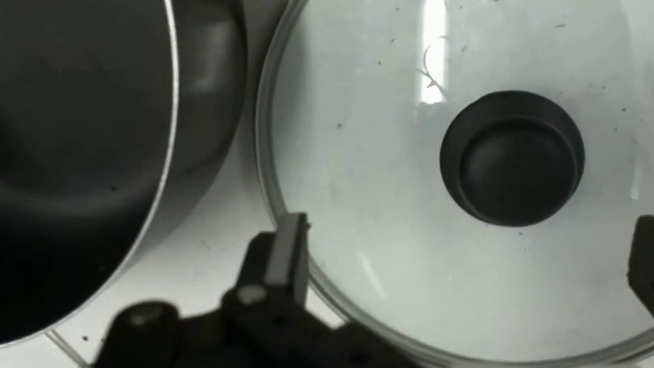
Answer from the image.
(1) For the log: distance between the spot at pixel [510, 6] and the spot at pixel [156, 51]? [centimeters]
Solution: Roughly 18.1 cm.
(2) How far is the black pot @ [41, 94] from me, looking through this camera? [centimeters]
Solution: Roughly 33.9 cm.
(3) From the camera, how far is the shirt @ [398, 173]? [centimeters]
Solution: No shirt in view.
